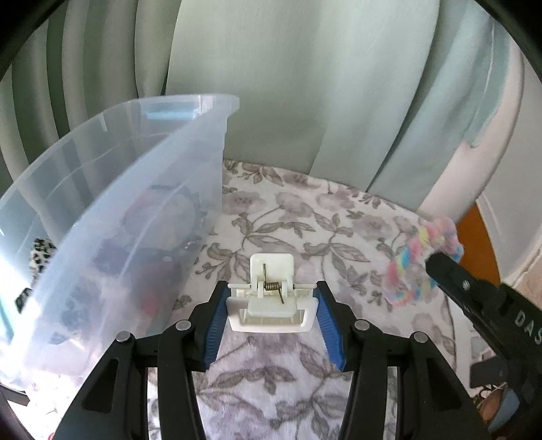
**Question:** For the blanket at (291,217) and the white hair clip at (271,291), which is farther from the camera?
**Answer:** blanket

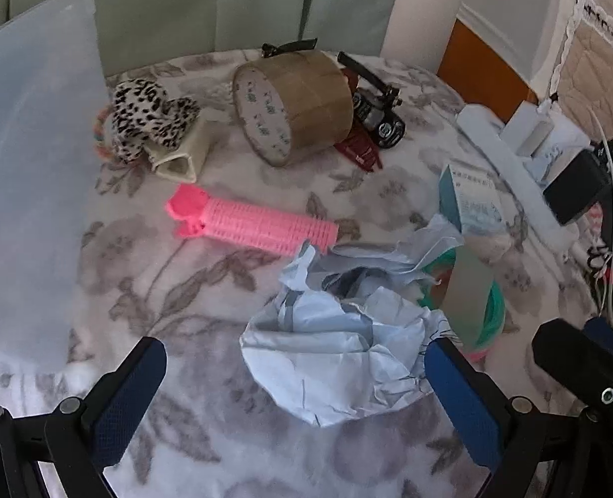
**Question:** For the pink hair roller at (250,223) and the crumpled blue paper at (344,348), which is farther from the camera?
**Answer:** pink hair roller

